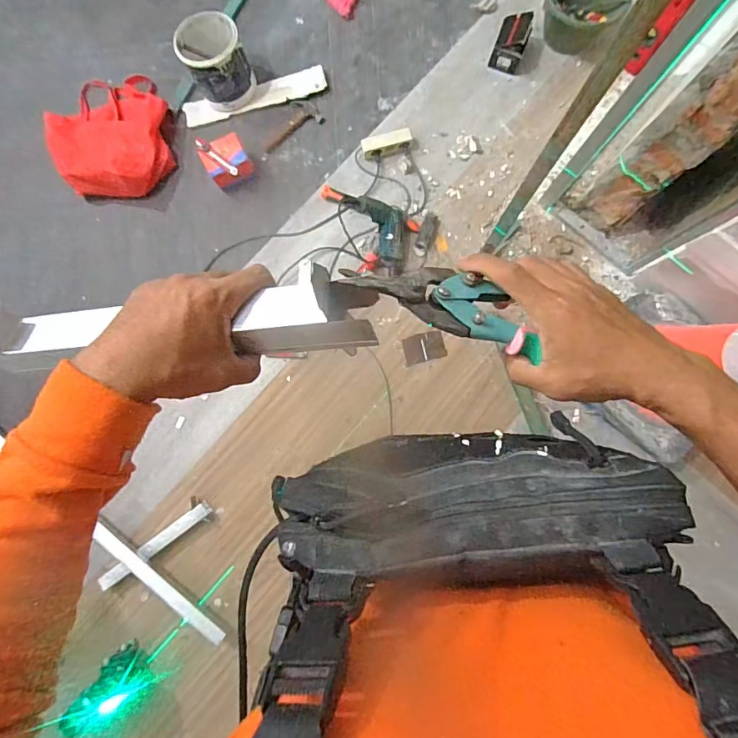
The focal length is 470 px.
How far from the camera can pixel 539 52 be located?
4.709 feet

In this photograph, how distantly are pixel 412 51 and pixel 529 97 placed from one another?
40.6 cm

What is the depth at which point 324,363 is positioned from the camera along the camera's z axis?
4.672 ft

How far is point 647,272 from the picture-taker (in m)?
1.337

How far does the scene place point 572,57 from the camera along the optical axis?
55.53 inches

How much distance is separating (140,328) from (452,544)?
24.2cm

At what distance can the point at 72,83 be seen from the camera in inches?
64.32

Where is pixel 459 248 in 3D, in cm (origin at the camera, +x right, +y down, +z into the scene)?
(28.1, -37.4, 144.7)

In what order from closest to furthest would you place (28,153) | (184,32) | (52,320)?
(52,320) → (184,32) → (28,153)

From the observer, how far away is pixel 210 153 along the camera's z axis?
136.2 centimetres

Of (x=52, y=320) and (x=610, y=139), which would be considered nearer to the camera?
(x=52, y=320)

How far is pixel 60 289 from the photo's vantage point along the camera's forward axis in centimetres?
153.8

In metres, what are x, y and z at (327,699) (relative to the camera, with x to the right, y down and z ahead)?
(-0.017, 0.135, 0.199)

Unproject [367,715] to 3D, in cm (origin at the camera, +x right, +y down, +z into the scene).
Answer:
(-0.1, 14.9, 21.0)

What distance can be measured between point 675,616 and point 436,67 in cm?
163.5

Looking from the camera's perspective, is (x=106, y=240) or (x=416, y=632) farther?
(x=106, y=240)

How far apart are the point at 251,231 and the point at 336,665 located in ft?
4.674

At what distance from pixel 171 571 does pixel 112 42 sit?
1.784 metres

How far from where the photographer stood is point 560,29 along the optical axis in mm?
1392

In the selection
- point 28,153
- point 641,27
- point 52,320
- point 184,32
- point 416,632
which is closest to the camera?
point 416,632

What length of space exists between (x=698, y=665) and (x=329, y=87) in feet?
5.414

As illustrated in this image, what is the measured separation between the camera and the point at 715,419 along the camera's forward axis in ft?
1.022

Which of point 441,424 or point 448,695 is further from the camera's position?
point 441,424
